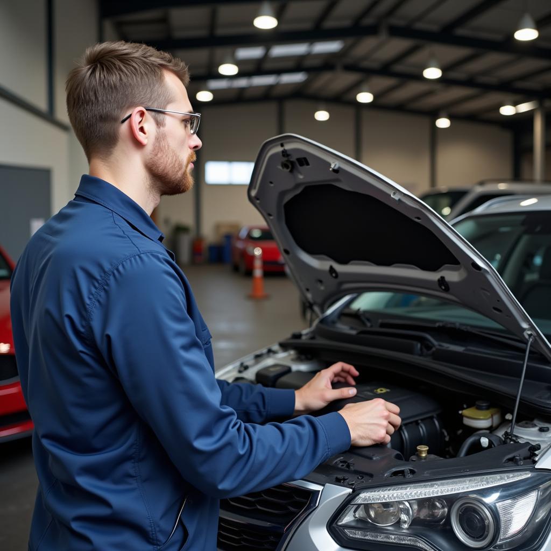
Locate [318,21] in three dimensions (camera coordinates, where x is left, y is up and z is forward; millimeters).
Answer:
(-898, 5257, 12047)

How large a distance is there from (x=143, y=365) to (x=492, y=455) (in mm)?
899

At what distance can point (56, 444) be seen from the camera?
1.15m

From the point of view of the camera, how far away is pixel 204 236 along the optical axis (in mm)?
20344

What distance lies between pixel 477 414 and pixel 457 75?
1580cm

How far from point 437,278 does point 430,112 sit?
2089 centimetres

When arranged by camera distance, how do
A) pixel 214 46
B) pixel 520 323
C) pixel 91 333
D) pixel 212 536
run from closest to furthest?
pixel 91 333, pixel 212 536, pixel 520 323, pixel 214 46

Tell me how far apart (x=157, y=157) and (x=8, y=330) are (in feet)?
7.57

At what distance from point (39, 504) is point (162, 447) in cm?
37

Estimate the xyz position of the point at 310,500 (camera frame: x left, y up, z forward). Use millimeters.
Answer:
(-88, -570, 1475)

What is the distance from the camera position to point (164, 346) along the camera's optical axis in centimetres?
106

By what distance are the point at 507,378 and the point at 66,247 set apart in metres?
1.33

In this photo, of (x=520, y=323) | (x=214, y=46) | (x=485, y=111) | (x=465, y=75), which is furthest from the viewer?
(x=485, y=111)

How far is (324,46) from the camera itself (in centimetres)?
1384

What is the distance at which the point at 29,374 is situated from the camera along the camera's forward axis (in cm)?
121

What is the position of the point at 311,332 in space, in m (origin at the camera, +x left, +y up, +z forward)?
(-0.15, -0.24, 2.51)

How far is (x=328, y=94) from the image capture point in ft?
65.9

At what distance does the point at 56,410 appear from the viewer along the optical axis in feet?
3.75

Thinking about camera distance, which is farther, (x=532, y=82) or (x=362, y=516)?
(x=532, y=82)

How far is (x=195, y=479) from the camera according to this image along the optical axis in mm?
1126

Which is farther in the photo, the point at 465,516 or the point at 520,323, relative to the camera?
the point at 520,323

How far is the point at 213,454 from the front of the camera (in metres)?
1.11

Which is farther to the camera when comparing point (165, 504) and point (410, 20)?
point (410, 20)
